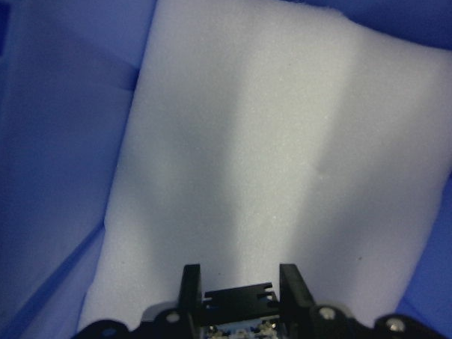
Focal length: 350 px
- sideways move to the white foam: 1.0 inches right.
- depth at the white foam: 7.1 inches.
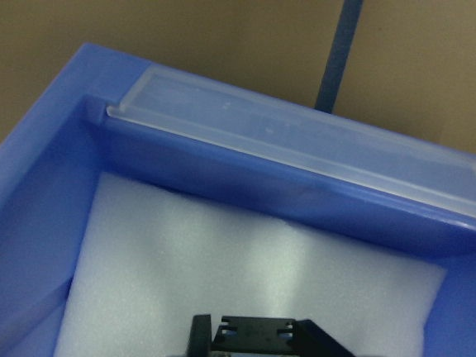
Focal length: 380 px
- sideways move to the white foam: 1.6 inches left.
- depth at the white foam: 7.1 inches.
